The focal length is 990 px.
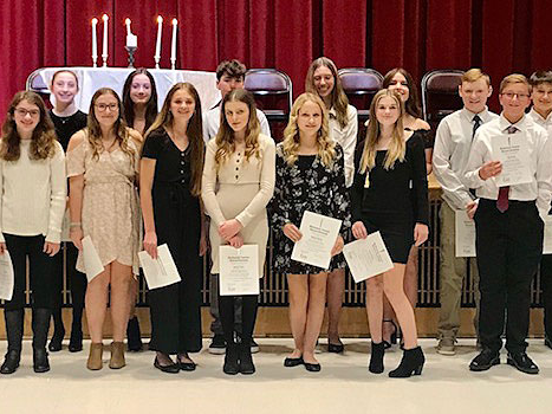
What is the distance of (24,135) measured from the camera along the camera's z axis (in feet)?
16.5

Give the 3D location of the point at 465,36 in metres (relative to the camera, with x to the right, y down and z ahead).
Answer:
(1.74, -1.57, 9.12)

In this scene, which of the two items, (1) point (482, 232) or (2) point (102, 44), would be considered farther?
(2) point (102, 44)

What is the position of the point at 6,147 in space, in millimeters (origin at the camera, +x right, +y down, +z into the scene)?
(-1345, -298, 4953)

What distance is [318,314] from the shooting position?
510 centimetres

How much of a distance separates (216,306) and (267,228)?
34.0 inches

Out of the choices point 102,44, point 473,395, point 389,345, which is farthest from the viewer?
point 102,44

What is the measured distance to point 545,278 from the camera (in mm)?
5652

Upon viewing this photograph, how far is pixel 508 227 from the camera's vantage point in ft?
16.5

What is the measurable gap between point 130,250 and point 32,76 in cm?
294

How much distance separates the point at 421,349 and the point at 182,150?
1611mm

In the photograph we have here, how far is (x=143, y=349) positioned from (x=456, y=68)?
4.75 metres

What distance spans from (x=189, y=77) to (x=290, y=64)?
6.54 feet

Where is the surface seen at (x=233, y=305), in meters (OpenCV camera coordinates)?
(-0.22, 0.51, 5.09)

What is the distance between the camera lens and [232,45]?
357 inches

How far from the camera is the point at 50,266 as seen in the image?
200 inches

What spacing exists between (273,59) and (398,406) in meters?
5.24

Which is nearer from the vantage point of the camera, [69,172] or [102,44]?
[69,172]

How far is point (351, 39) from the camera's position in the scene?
902 centimetres

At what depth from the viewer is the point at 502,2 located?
915 cm

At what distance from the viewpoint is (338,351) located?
5565 millimetres

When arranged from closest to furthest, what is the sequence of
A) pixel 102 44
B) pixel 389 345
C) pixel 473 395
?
pixel 473 395 → pixel 389 345 → pixel 102 44

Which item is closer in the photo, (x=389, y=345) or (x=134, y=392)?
(x=134, y=392)
